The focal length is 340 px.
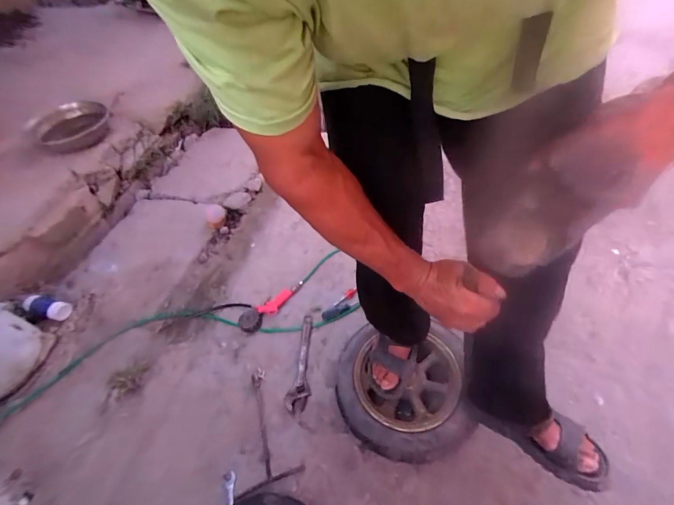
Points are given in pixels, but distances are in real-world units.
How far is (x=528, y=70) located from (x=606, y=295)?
98.9cm

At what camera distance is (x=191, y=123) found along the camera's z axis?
6.533 feet

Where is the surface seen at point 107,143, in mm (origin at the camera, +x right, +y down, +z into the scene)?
(-1166, -553, 1711)

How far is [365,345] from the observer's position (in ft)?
3.143

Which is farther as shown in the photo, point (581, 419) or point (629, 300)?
point (629, 300)

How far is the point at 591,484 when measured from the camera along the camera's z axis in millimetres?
637

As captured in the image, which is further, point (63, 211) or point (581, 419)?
point (63, 211)

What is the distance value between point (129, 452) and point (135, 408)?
119 millimetres

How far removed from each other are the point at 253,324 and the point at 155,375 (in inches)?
13.19

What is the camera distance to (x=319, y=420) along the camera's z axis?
95.0 centimetres

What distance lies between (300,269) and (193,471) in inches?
27.01

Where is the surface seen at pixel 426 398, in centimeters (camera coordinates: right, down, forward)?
(24.3, 39.5, 91.2)

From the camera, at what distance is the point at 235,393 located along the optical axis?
102.7 centimetres

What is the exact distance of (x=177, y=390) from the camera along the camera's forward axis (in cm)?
104.9

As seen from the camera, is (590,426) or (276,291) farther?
(276,291)

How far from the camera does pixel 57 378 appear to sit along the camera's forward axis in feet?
3.661

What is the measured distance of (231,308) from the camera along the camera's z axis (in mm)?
1205

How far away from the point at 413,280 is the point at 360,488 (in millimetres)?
696

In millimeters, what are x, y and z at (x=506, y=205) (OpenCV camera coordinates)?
(307, -85, 610)

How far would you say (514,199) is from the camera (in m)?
0.603

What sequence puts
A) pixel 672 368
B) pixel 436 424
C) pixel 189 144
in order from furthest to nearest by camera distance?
pixel 189 144 > pixel 672 368 > pixel 436 424

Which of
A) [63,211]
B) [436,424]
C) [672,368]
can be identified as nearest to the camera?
[436,424]

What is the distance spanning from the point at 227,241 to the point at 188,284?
0.234 m
